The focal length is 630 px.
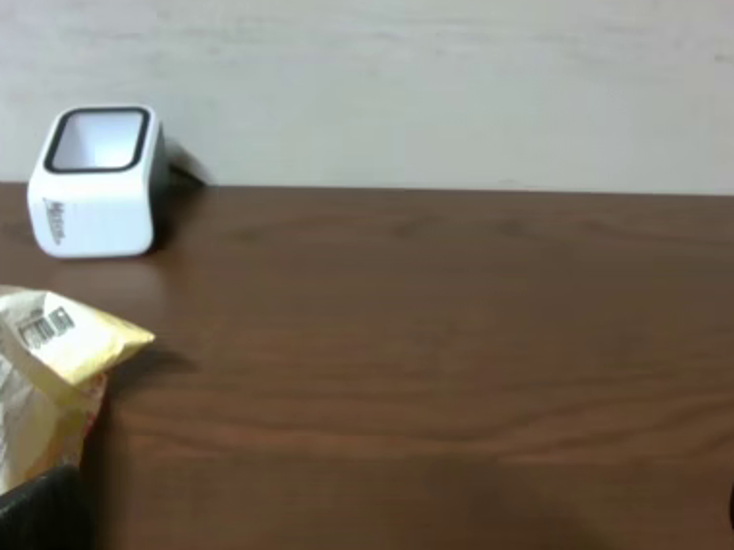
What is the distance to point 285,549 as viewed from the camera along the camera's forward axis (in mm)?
269

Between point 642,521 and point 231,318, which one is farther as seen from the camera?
point 231,318

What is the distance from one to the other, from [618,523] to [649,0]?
42.0 centimetres

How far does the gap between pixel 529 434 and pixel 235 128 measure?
0.396 m

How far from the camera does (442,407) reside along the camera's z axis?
34.0cm

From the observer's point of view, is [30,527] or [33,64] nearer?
[30,527]

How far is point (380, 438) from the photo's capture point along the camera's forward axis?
0.323 meters

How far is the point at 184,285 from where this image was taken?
457mm

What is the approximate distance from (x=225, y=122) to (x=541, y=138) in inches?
11.29

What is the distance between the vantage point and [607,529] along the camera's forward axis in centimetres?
27.0

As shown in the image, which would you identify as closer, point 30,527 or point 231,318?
point 30,527

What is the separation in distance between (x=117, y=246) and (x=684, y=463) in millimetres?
408

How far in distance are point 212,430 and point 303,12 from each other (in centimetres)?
35.9

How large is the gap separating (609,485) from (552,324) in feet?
0.429

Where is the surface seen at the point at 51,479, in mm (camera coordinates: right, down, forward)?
(-44, 29, 90)

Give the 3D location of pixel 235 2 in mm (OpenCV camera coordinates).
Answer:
(-108, -226, 530)

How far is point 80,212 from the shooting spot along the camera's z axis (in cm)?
46.8

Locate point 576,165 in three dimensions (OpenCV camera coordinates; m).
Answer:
(0.193, -0.101, 0.571)

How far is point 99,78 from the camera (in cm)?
57.2

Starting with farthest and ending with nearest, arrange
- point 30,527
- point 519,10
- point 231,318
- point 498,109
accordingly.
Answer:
point 498,109 > point 519,10 > point 231,318 > point 30,527

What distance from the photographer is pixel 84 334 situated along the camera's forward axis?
0.327m

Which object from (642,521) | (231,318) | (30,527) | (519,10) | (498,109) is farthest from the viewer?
(498,109)

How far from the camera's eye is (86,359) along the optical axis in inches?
12.70
